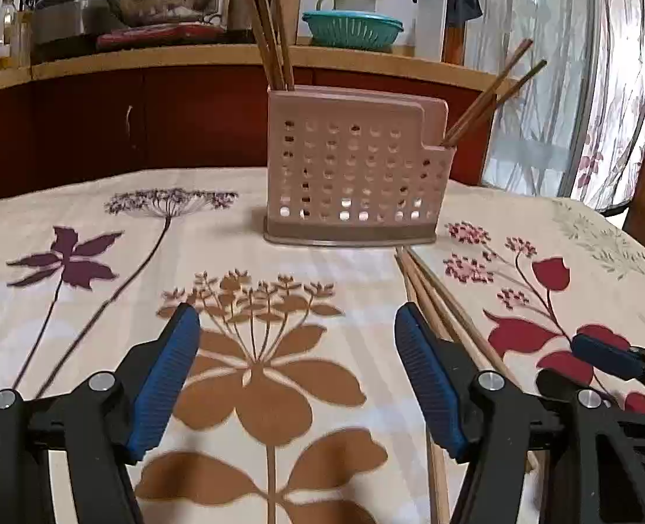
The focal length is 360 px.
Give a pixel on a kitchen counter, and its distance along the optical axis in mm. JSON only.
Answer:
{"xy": [181, 58], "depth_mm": 585}

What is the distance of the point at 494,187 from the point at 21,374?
167.3cm

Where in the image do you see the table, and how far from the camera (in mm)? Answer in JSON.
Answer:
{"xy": [4, 322], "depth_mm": 202}

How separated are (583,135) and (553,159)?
18.9 centimetres

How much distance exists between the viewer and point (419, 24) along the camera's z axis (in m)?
0.818

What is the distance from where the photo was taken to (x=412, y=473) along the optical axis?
6.56 inches

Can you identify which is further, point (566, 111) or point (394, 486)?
point (566, 111)

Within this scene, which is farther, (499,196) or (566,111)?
(566,111)

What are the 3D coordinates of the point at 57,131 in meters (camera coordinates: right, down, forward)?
(-0.657, -0.308, 0.677)

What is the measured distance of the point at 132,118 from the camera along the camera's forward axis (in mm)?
664

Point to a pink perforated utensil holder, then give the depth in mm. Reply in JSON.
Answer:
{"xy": [351, 176], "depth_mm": 323}

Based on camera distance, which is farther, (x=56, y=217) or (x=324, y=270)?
(x=56, y=217)

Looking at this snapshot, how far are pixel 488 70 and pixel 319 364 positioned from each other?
146.8 centimetres

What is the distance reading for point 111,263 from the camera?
29.3 cm

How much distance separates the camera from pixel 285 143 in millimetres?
301

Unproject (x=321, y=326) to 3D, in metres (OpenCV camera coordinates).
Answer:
(-0.001, 0.047, 0.262)

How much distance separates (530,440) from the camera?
2.76 inches

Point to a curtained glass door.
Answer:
(561,46)

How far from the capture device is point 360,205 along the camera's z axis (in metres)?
0.339

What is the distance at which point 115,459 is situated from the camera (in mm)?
56

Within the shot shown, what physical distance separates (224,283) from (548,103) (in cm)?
159.6
